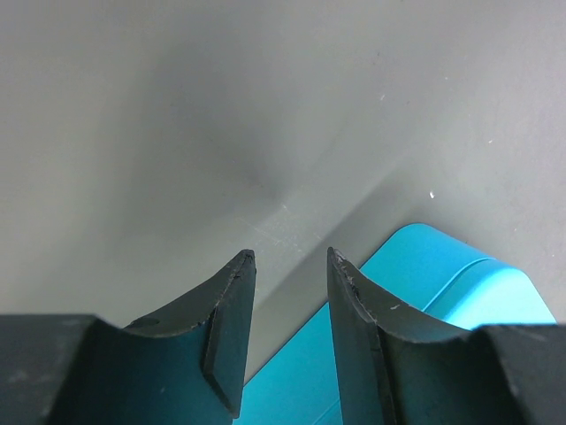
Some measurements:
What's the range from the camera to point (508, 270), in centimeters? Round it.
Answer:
Close to 15 centimeters.
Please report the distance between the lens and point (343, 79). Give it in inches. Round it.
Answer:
Estimated at 7 inches.
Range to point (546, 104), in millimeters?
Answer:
The depth is 215 millimeters.
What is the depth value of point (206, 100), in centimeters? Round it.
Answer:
Somewhere near 15 centimeters.
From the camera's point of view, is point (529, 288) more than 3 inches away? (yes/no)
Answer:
Yes
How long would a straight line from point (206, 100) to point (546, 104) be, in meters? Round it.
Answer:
Roughly 0.21 meters.
